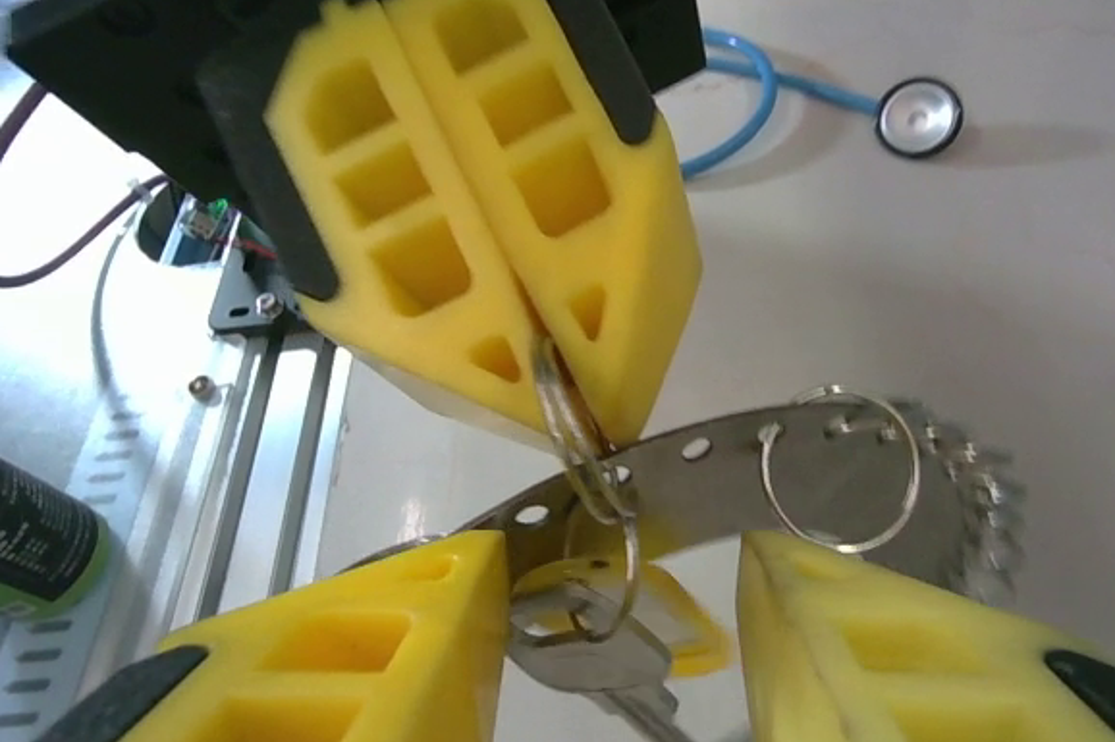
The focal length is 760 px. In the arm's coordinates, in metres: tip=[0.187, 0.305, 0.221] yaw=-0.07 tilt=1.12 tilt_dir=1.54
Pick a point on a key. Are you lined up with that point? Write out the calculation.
Key: at (627, 631)
Going straight down, the gripper lands at: (626, 577)
Offset right in the image ≈ 0.000 m
Offset up in the image ≈ -0.005 m
Image right, in the arm's axes = (cos(yaw), sin(yaw)) = (cos(-0.07), sin(-0.07)) = (0.998, -0.070)
Image up, in the arm's axes = (-sin(yaw), cos(yaw)) = (0.070, 0.998)
Move = offset right × image right + offset up × image up = 0.000 × (0.998, -0.070) + (-0.005) × (0.070, 0.998) = (0.000, -0.005) m
Goal = tip + move = (0.187, 0.305) + (0.000, -0.005) = (0.187, 0.300) m
Distance to move = √(0.000² + (-0.005)²) = 0.005 m
Lined up (within 0.02 m)? 0.005 < 0.02, so yes
